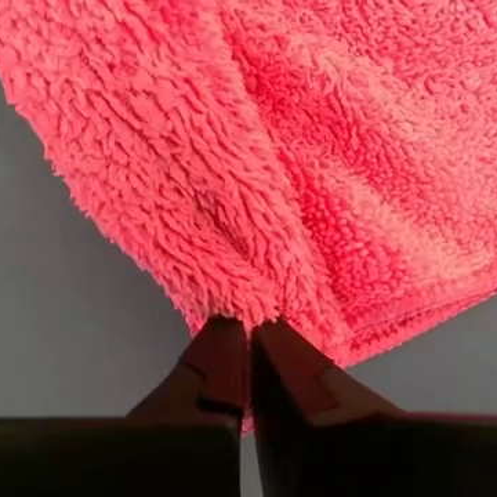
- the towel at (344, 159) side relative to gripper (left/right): Right
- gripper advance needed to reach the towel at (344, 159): 1.5 centimetres
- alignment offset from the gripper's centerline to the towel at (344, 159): 2.7 centimetres right, then 3.8 centimetres up
